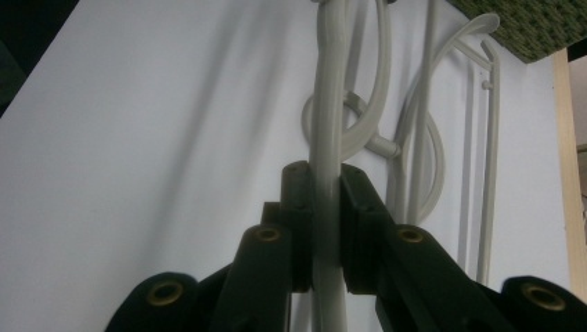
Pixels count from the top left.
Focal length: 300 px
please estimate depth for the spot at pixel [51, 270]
Approx. 14.2 centimeters.

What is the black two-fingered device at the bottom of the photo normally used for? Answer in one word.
Gripping

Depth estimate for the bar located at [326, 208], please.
Approx. 9.3 centimeters.

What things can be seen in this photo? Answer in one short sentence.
There are black gripper fingers, pale straight and curved rods, a green textured object and a white surface.

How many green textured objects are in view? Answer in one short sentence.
There is one green textured object.

